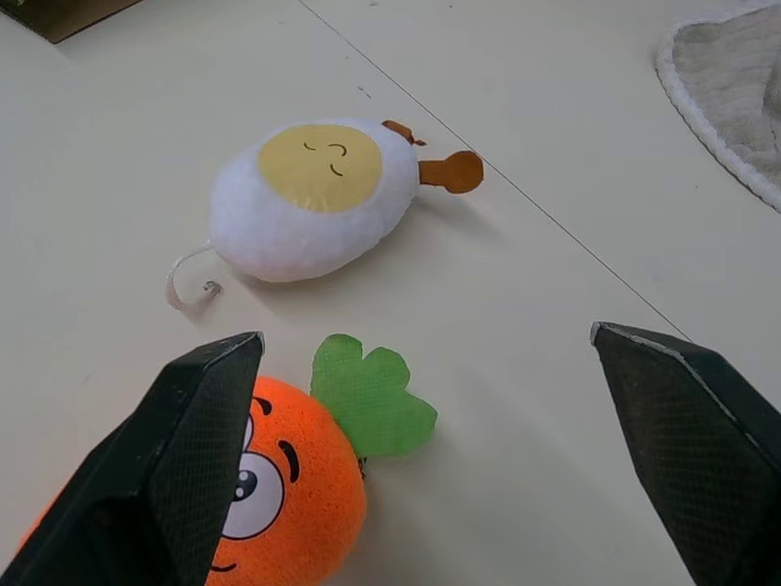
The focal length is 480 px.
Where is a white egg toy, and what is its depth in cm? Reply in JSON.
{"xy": [310, 198], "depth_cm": 19.2}
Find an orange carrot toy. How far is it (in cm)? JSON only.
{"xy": [297, 513], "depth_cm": 13.6}
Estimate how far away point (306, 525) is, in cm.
13.6
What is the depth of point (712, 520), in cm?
6.7
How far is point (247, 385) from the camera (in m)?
0.094
